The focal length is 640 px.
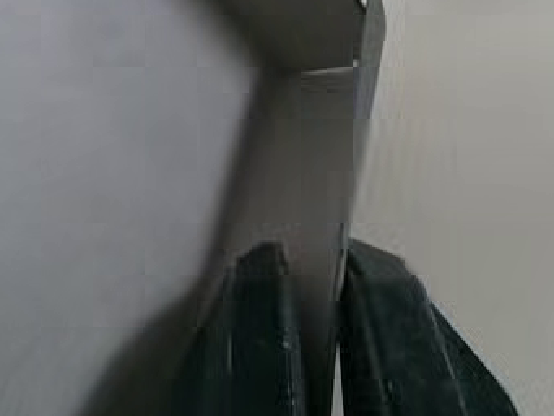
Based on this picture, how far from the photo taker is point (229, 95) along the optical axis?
0.436 feet

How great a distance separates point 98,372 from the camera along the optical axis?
9.0cm

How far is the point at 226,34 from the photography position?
0.445 ft

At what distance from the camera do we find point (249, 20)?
0.449ft

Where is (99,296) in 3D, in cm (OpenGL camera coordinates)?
(-2.7, -1.3, -9.7)

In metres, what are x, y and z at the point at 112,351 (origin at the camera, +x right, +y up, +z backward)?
(-0.024, -0.021, -0.093)

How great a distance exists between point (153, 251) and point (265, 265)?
0.099ft

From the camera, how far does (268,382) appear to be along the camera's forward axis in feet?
0.215

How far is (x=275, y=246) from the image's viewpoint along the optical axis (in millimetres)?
92

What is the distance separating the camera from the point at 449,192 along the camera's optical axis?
14.6cm

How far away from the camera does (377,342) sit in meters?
0.070

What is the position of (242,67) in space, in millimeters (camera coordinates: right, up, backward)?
(-7, 30, -137)

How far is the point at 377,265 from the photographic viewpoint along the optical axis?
0.289 feet
